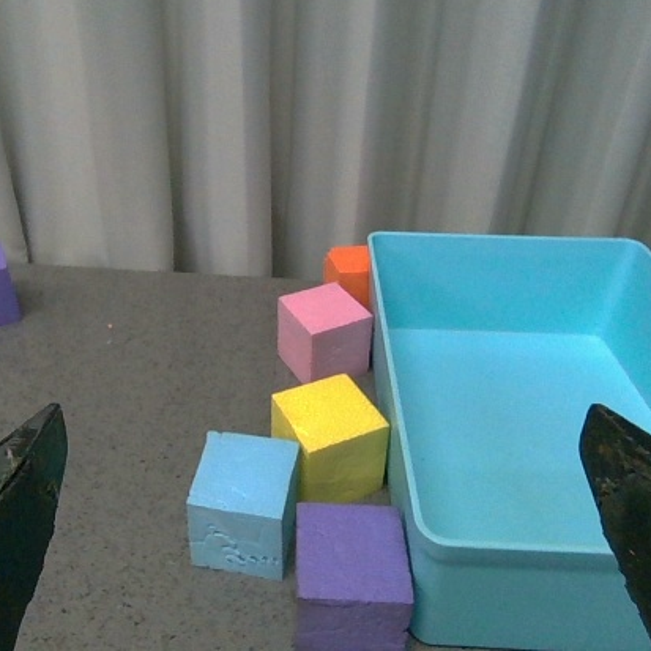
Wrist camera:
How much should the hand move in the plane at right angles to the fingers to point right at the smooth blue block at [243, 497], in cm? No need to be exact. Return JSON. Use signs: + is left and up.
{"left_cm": 2, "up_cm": -22}

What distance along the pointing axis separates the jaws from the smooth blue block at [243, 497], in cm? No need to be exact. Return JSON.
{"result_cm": 18}

